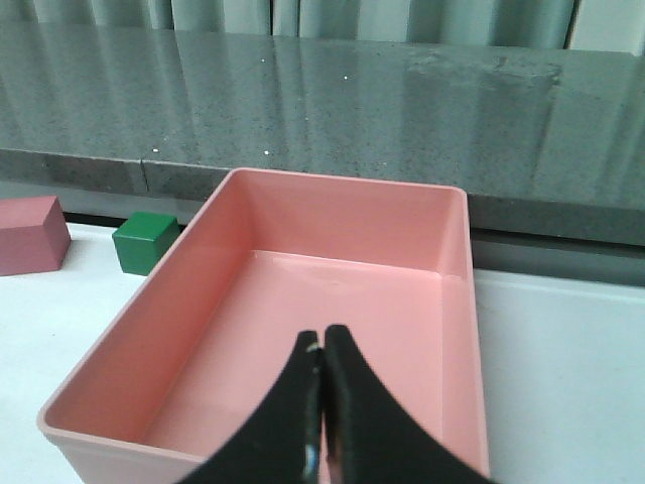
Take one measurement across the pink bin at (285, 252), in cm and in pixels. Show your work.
Actual span: about 24.7 cm
Edge pixels: (108, 329), (475, 319)
Apparent span = sqrt((475 - 108)^2 + (329 - 319)^2) = 367 px
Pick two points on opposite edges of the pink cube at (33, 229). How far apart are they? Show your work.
Actual span: about 7.8 cm
Edge pixels: (31, 198), (36, 271)
Apparent span = sqrt((36 - 31)^2 + (271 - 198)^2) = 73 px
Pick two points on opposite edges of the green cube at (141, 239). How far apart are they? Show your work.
Actual span: about 6.8 cm
Edge pixels: (121, 265), (162, 214)
Apparent span = sqrt((162 - 121)^2 + (265 - 214)^2) = 65 px
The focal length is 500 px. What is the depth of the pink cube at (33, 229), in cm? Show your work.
Depth = focal length * actual span / apparent span = 500 * 7.8 / 73 = 53.4 cm
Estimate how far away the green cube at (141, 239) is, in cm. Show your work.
Depth = focal length * actual span / apparent span = 500 * 6.8 / 65 = 52.3 cm
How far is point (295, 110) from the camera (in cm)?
69.1
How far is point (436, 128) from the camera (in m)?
0.648
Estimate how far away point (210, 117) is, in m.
0.655
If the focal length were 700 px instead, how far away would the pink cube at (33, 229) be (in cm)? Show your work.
Depth = focal length * actual span / apparent span = 700 * 7.8 / 73 = 74.8 cm
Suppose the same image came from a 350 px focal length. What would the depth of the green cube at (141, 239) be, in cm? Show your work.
Depth = focal length * actual span / apparent span = 350 * 6.8 / 65 = 36.6 cm
